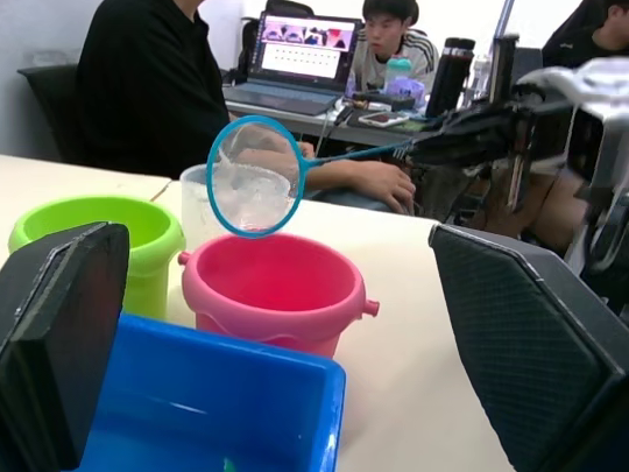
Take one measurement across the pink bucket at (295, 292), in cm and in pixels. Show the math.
True span ~ 13.3 cm
Edge pixels: (186, 269), (378, 311)
Apparent span = sqrt((378 - 186)**2 + (311 - 269)**2) = 197 px
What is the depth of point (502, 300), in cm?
7.2
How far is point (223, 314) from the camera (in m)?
0.26
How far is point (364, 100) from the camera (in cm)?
139.6
